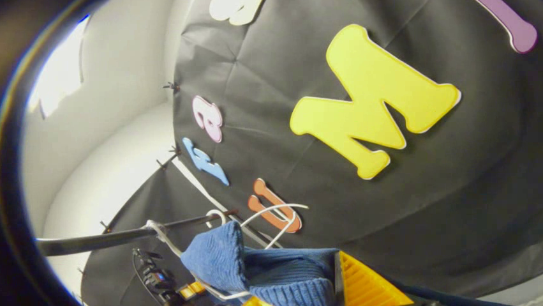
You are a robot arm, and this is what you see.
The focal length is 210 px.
<question>Guess how far pixel (272,112) is from the lens.
(A) 326 mm (B) 182 mm (C) 587 mm</question>
<answer>(C) 587 mm</answer>
<question>Guess how far the blue garment located at (273,276) is from the lens.
(A) 174 mm (B) 104 mm</question>
<answer>(B) 104 mm</answer>
<question>Guess how far pixel (280,269) is from the lens.
(A) 111 mm (B) 481 mm (C) 232 mm</question>
<answer>(A) 111 mm</answer>
<question>Guess how far pixel (193,58) is from the lens.
(A) 1272 mm (B) 740 mm</question>
<answer>(B) 740 mm</answer>
<question>Guess how far pixel (355,281) is from the lens.
(A) 86 mm (B) 60 mm</question>
<answer>(A) 86 mm</answer>
<question>Guess how far pixel (187,52) is from the lens.
(A) 748 mm (B) 376 mm</question>
<answer>(A) 748 mm</answer>
<question>Report the depth value at pixel (213,184).
(A) 1165 mm (B) 1727 mm</question>
<answer>(A) 1165 mm</answer>
<question>I want to know how far pixel (341,193) is from the camera.
(A) 935 mm (B) 562 mm</question>
<answer>(B) 562 mm</answer>
